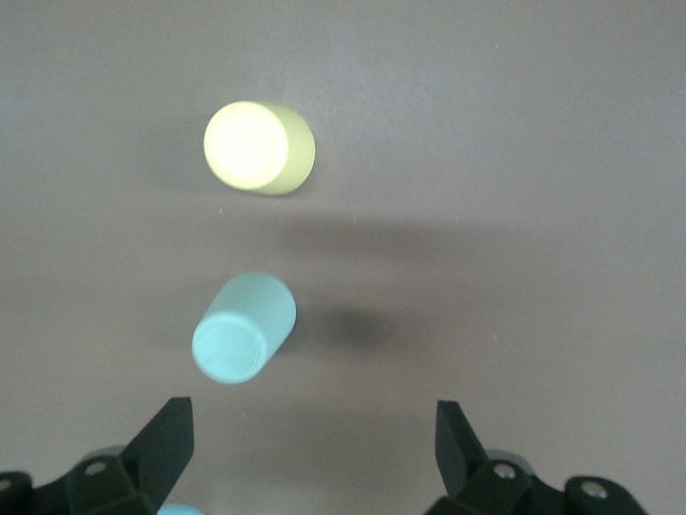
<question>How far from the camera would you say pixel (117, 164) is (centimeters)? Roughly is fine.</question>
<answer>36</answer>
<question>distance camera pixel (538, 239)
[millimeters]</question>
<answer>359</answer>
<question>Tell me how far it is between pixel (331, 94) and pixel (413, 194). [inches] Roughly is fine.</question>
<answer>4</answer>
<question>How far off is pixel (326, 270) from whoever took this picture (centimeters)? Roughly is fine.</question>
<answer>37</answer>
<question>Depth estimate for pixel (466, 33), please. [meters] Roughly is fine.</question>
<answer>0.33</answer>
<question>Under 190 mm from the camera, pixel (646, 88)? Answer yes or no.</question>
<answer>No.</answer>
